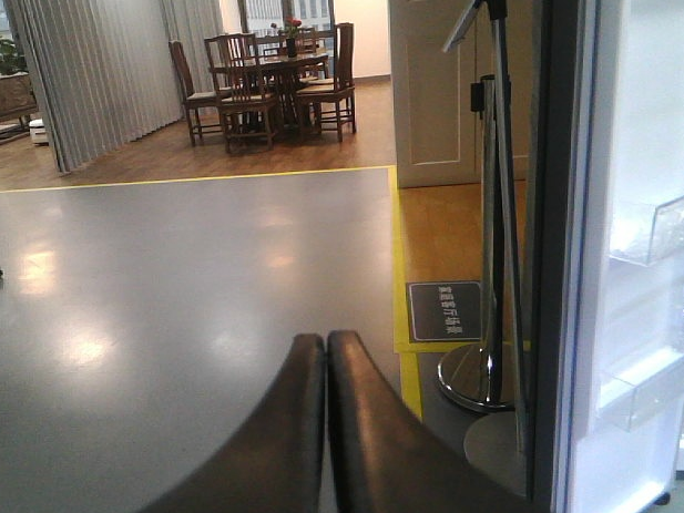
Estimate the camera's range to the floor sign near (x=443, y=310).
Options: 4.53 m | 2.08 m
2.08 m
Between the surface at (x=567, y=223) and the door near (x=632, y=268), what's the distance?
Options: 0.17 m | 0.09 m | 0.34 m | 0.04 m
0.17 m
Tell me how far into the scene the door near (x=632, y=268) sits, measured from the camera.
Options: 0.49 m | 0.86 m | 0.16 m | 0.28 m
0.86 m
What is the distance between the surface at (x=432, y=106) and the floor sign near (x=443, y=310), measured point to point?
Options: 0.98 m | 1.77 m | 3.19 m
1.77 m
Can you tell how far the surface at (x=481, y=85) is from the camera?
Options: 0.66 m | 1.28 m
1.28 m
